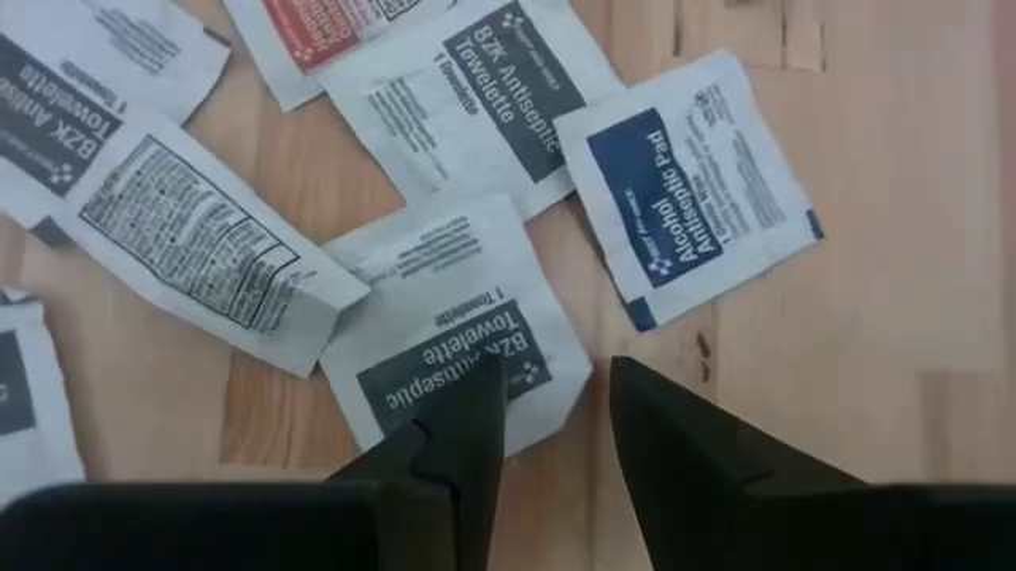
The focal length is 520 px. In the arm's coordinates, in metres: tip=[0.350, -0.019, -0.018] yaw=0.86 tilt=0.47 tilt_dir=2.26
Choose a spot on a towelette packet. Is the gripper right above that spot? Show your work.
Towelette packet: pixel (450, 343)
Going straight down, the gripper lands at: (559, 375)
Offset right in the image: about -0.023 m
Offset up in the image: about 0.007 m
Image right, in the arm's axes = (cos(yaw), sin(yaw)) = (cos(0.86), sin(0.86)) = (0.652, 0.758)
Image up, in the arm's axes = (-sin(yaw), cos(yaw)) = (-0.758, 0.652)
Move = offset right * image right + offset up * image up = -0.023 * (0.652, 0.758) + 0.007 * (-0.758, 0.652) = (-0.020, -0.013) m
Goal = tip + move = (0.350, -0.019) + (-0.020, -0.013) = (0.330, -0.032) m
Length of the move = sqrt((-0.020)^2 + (-0.013)^2) = 0.024 m
Lined up (within 0.02 m)? 0.024 >= 0.02, so no
